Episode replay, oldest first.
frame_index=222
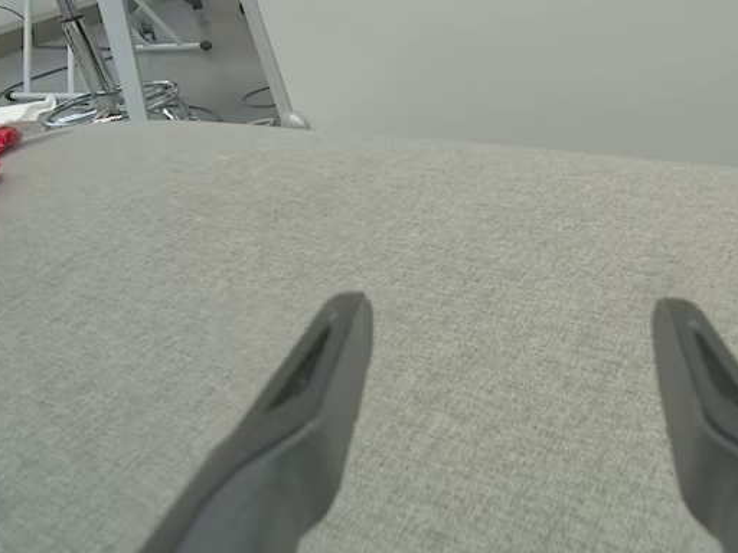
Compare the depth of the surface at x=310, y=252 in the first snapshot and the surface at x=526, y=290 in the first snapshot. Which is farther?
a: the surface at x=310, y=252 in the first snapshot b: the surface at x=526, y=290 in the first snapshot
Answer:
a
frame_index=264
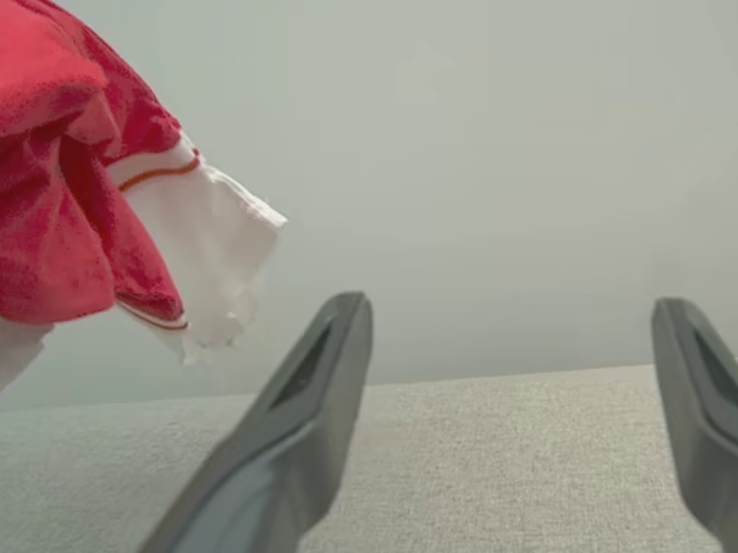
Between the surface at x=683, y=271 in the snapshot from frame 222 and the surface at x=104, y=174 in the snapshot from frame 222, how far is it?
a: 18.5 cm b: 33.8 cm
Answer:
b
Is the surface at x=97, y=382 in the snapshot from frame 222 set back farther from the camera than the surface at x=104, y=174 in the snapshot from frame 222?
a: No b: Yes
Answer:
a
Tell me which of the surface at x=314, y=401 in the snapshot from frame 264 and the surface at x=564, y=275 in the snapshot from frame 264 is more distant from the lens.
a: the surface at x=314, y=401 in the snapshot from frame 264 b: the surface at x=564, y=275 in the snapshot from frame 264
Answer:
b
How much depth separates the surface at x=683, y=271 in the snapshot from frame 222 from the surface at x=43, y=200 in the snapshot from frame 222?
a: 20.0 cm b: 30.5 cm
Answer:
a
